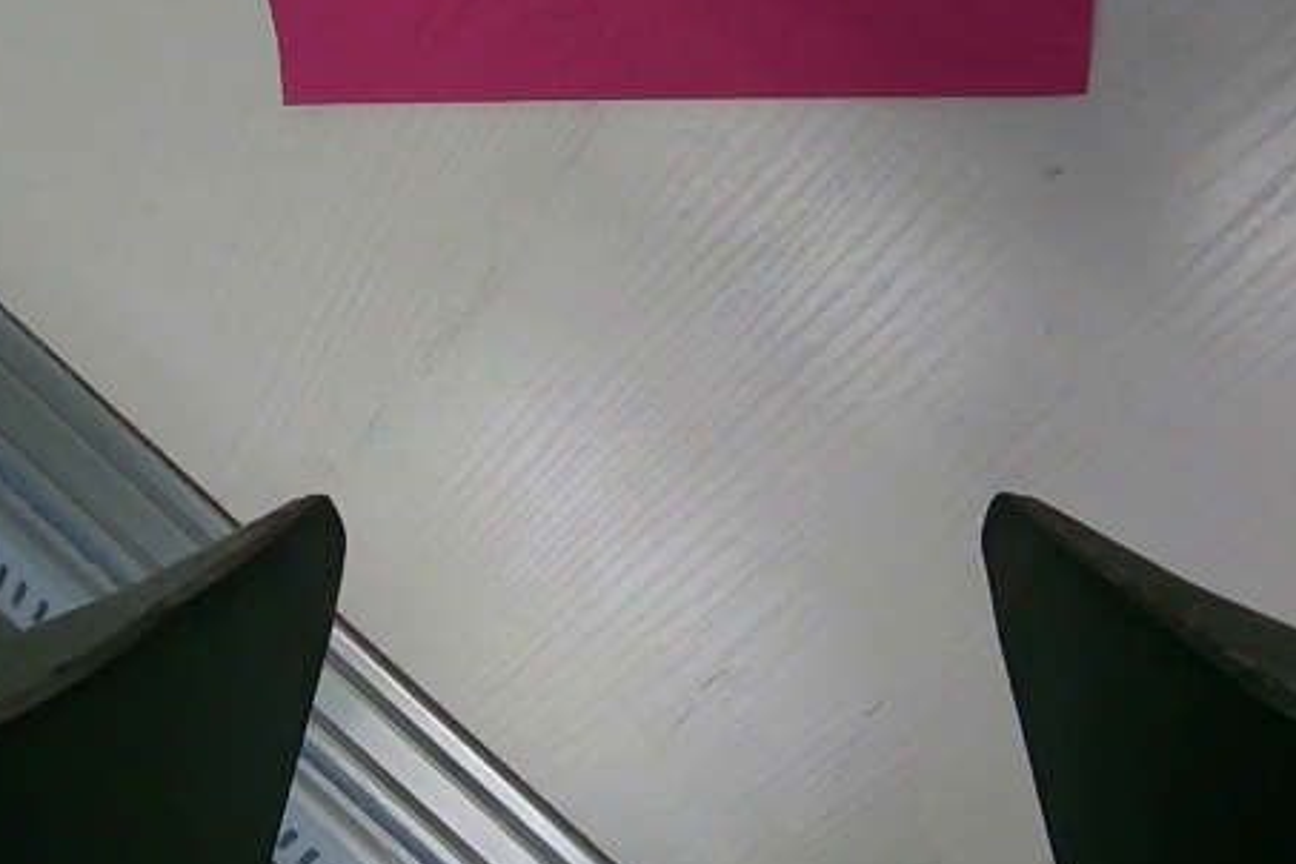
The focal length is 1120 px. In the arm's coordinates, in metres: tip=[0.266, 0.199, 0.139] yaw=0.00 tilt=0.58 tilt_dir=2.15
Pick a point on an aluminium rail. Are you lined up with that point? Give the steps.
Aluminium rail: at (98, 553)
Going straight down, the gripper lands at: (851, 267)
Error right in the picture ≈ -0.267 m
Error up in the picture ≈ -0.135 m
Picture right, in the arm's axes = (cos(yaw), sin(yaw)) = (cos(0.00), sin(0.00)) = (1.000, 0.000)
Picture up, in the arm's axes = (-sin(yaw), cos(yaw)) = (0.000, 1.000)
Move = error right × picture right + error up × picture up = -0.267 × (1.000, 0.000) + (-0.135) × (0.000, 1.000) = (-0.267, -0.135) m
Goal = tip + move = (0.266, 0.199) + (-0.267, -0.135) = (-0.001, 0.064) m
Length of the move = √((-0.267)² + (-0.135)²) = 0.299 m
Lined up (within 0.02 m)? 0.299 ≥ 0.02, so no
